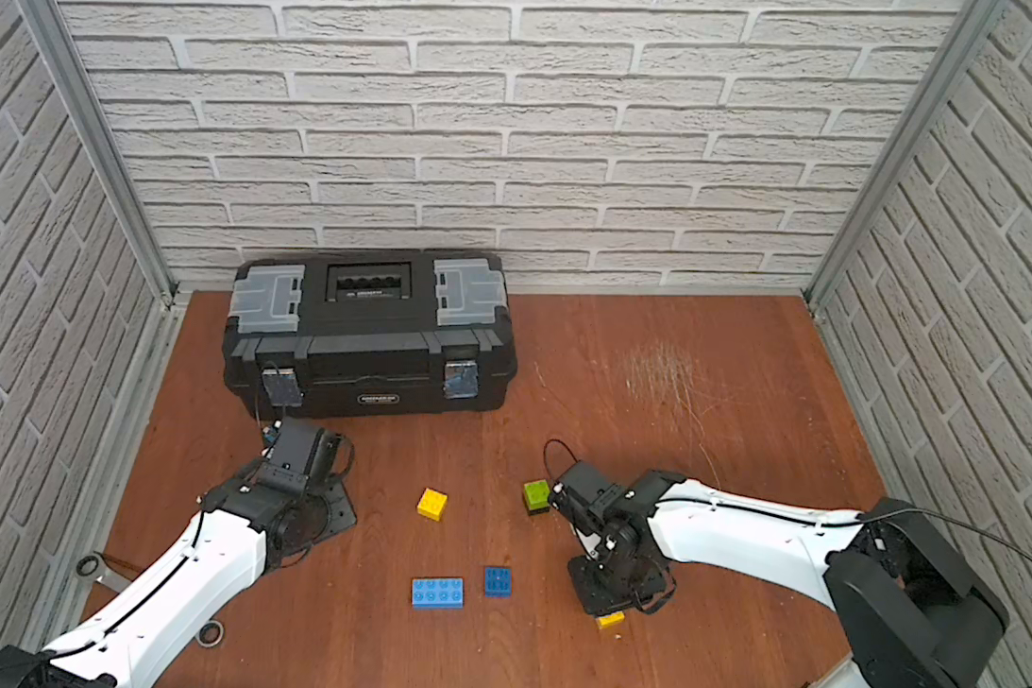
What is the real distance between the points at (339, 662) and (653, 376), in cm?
64.0
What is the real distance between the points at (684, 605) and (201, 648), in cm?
60.7
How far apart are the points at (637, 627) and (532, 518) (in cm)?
19.3
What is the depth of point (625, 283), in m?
1.27
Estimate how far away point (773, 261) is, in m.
1.23
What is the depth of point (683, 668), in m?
0.83
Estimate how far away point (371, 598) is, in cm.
88.1
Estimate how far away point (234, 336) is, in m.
0.93
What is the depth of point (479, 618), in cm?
86.6
